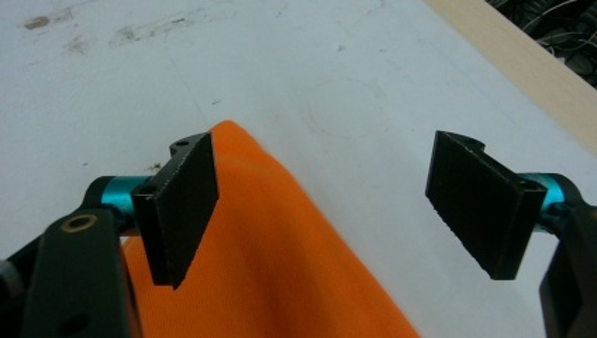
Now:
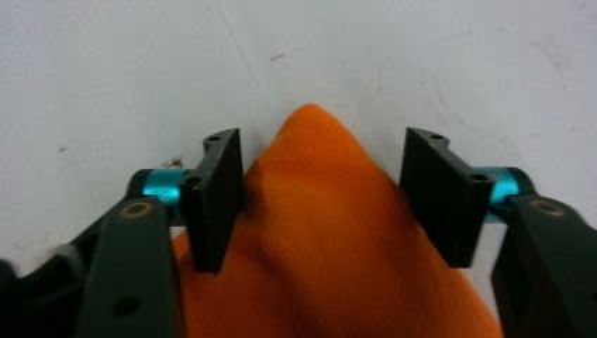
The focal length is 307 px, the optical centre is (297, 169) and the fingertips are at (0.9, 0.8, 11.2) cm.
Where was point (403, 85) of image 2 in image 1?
[290, 113]
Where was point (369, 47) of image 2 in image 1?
[271, 92]
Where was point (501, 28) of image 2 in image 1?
[347, 77]
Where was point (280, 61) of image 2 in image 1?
[218, 104]
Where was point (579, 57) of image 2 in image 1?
[389, 91]
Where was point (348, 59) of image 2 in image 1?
[258, 100]
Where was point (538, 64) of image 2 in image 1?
[367, 96]
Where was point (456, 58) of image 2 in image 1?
[322, 95]
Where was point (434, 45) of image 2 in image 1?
[309, 89]
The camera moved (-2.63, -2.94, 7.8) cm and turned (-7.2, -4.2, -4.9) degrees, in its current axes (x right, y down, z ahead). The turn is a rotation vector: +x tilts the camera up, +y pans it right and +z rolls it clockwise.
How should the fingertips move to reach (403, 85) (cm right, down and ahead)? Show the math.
Same point in image 1: (290, 113)
Lens distortion: small
Corrected for the turn = (290, 113) rotated by (7.2, 4.2, 4.9) degrees = (319, 72)
Parallax in x = 319 − 403 = -84 px
Pixels from centre = 319 − 297 = 22 px
Depth = (focal length × move right − pixels from centre × move ahead) ÷ parallax = (307 × (-2.63) − 22 × 7.8) ÷ (-84) = (-807.41 − 171.6) ÷ (-84) = -979.01 ÷ (-84) = 11.7 cm
Right of the camera = (x − centre x) × depth ÷ focal length = (403 − 297) × 11.7 ÷ 307 = 4.0 cm
Down from the camera = (y − centre y) × depth ÷ focal length = (85 − 169) × 11.7 ÷ 307 = -3.2 cm
Offset = (right, down, depth) − fingertips = (4.0, -3.2, 11.7) − (0.9, 0.8, 11.2) = (3.1, -4.0, 0.5) cm
Between the fingers? no
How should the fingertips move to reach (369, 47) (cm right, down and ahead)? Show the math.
Same point in image 1: (271, 92)
Lens distortion: small
Corrected for the turn = (271, 92) rotated by (7.2, 4.2, 4.9) degrees = (302, 49)
Parallax in x = 302 − 369 = -67 px
Pixels from centre = 302 − 297 = 5 px
Depth = (focal length × move right − pixels from centre × move ahead) ÷ parallax = (307 × (-2.63) − 5 × 7.8) ÷ (-67) = (-807.41 − 39) ÷ (-67) = -846.41 ÷ (-67) = 12.6 cm
Right of the camera = (x − centre x) × depth ÷ focal length = (369 − 297) × 12.6 ÷ 307 = 3.0 cm
Down from the camera = (y − centre y) × depth ÷ focal length = (47 − 169) × 12.6 ÷ 307 = -5.0 cm
Offset = (right, down, depth) − fingertips = (3.0, -5.0, 12.6) − (0.9, 0.8, 11.2) = (2.1, -5.8, 1.4) cm
Between the fingers? no
